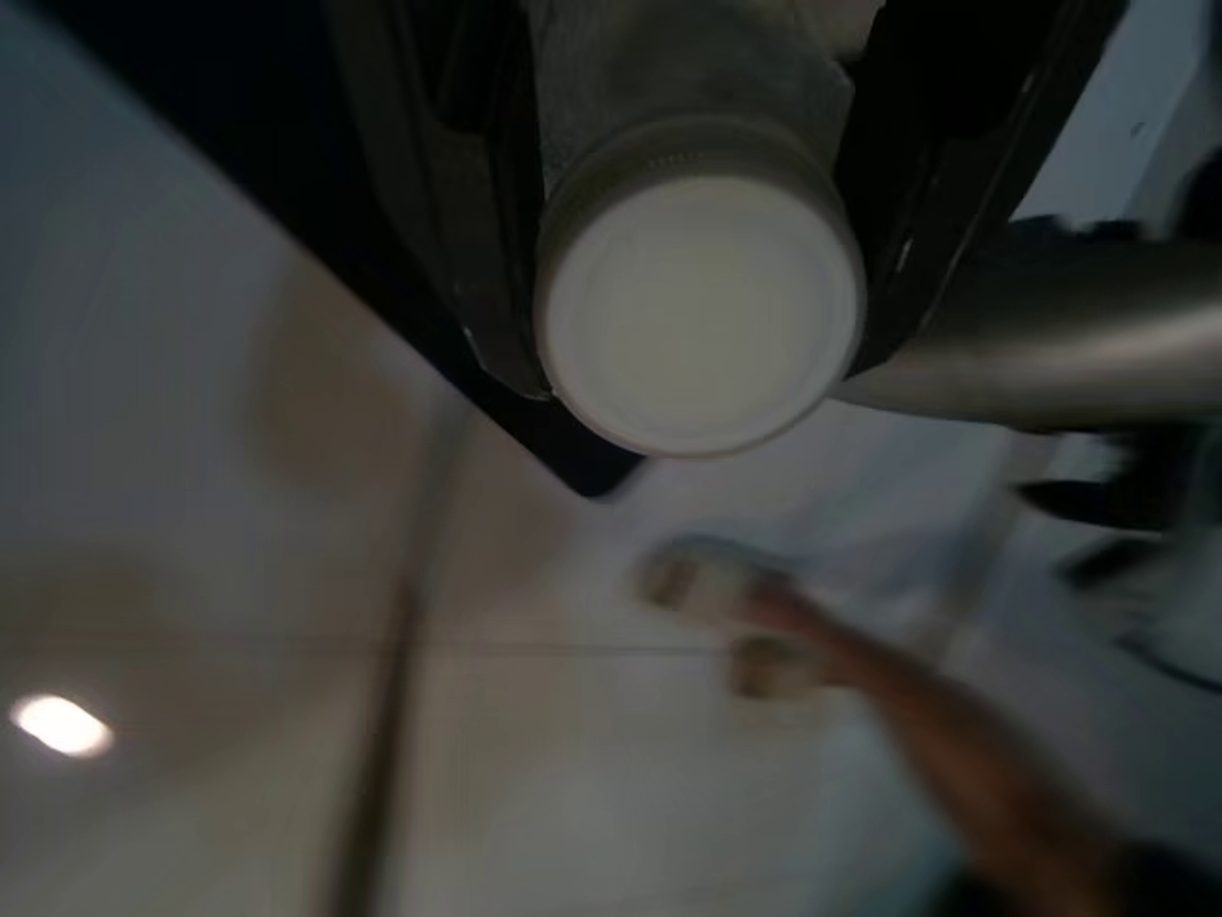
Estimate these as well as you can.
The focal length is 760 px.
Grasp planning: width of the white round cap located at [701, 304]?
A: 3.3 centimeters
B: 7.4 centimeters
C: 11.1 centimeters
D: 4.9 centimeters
A
